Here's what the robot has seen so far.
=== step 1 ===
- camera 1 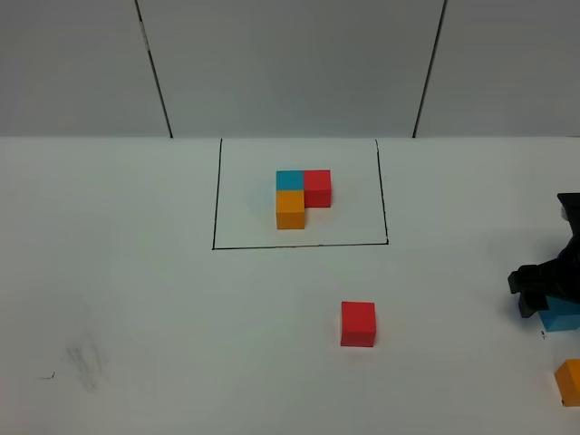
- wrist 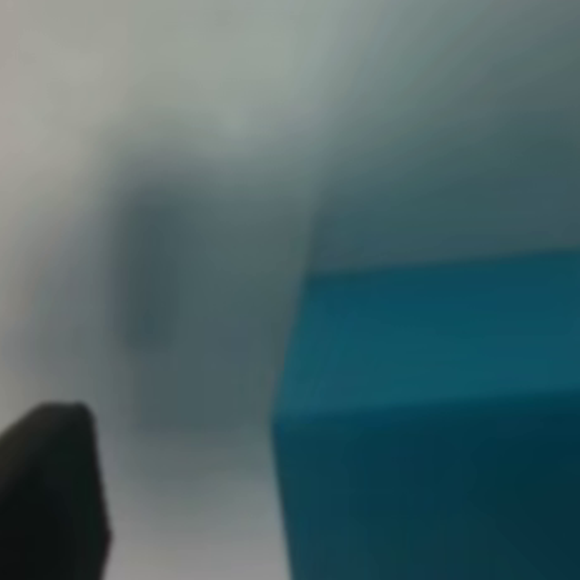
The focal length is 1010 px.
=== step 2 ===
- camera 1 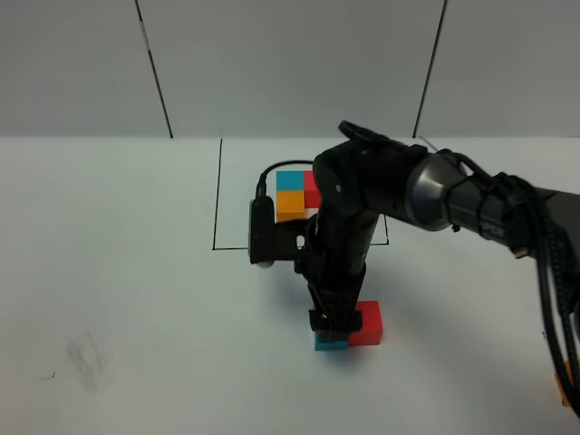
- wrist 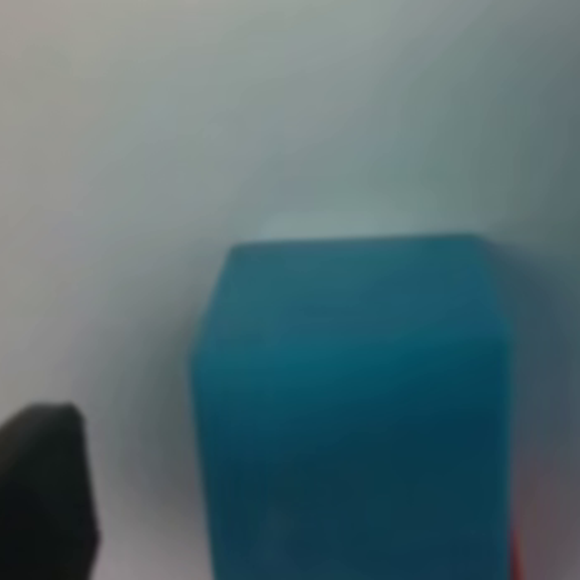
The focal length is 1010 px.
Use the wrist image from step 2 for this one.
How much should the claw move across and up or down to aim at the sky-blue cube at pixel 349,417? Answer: Left: 0.8 cm and up: 0.3 cm
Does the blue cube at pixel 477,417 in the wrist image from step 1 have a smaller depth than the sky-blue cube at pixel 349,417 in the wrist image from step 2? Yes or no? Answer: Yes
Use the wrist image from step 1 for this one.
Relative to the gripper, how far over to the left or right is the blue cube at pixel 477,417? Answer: Right: 0.5 cm
